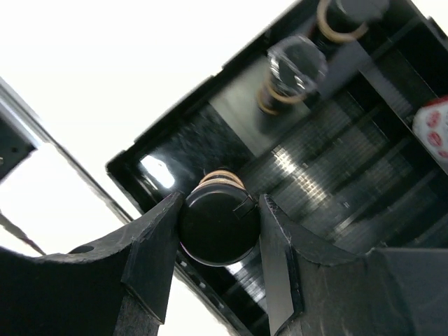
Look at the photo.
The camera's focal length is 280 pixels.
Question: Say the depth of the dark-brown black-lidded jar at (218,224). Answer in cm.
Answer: 13.3

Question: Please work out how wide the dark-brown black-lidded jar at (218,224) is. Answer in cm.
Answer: 4.1

